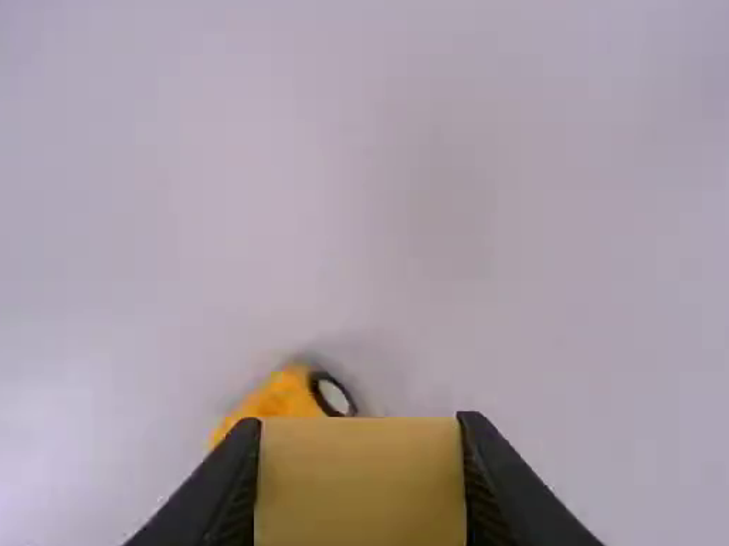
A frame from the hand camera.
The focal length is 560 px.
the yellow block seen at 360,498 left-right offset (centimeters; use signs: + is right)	-0.1
